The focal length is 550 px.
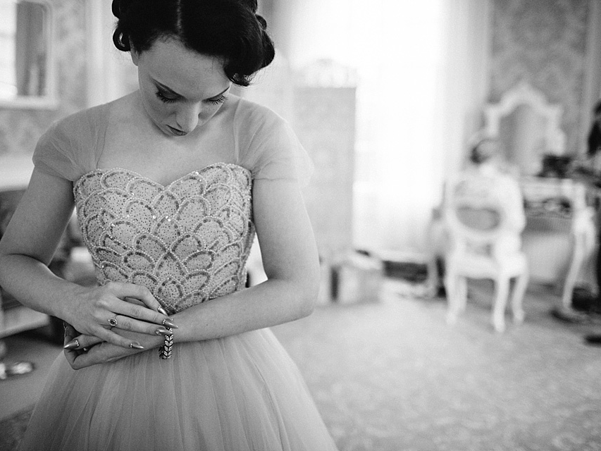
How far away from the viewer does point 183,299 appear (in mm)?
1012

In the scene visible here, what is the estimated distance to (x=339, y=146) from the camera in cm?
451

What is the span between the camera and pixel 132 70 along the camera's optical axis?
182 inches

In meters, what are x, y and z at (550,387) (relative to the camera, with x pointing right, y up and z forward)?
(1.35, -0.88, 2.96)

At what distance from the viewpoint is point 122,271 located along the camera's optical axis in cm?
100

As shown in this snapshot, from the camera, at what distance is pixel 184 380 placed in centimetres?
99

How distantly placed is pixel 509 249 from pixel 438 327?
2.44 feet

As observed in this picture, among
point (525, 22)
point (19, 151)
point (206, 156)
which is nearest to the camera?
point (206, 156)

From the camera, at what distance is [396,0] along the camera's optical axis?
5.40m

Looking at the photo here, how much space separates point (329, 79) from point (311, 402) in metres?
3.97

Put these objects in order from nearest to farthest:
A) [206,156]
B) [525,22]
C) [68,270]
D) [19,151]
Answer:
[206,156]
[68,270]
[19,151]
[525,22]

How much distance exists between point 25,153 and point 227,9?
3779 mm

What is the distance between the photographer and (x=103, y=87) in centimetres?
447

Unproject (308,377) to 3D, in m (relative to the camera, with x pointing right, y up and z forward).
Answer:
(0.04, -0.84, 3.03)

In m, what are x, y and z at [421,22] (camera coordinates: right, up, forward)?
(1.19, 1.98, 5.35)

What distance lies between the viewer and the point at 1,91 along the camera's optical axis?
3.83 m

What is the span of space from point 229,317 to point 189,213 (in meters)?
0.20

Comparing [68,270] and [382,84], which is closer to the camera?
[68,270]

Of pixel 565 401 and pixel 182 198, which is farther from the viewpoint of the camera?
pixel 565 401

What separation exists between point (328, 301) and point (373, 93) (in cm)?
233

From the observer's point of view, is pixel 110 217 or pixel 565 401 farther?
pixel 565 401

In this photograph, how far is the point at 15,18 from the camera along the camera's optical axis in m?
3.81

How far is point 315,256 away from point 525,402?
2284 millimetres
